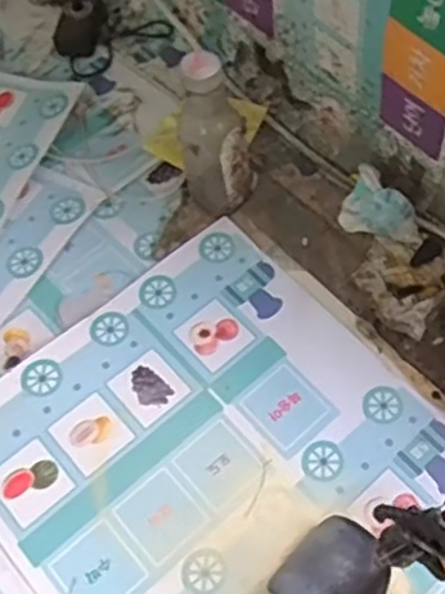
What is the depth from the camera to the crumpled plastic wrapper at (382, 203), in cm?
82.8
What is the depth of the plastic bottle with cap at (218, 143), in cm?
79.9
